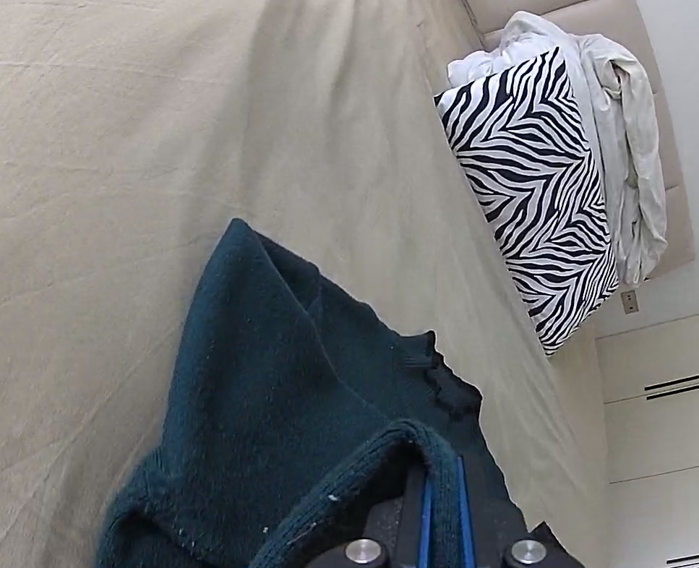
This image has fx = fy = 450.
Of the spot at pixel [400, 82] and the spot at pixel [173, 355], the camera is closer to the spot at pixel [173, 355].
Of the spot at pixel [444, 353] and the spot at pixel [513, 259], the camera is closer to the spot at pixel [444, 353].
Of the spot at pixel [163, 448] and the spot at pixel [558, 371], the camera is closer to the spot at pixel [163, 448].
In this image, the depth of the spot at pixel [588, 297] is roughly 84.9 cm.
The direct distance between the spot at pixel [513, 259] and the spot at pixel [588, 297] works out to 22.9 cm.
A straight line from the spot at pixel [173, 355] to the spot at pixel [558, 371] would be 91.5 cm long.
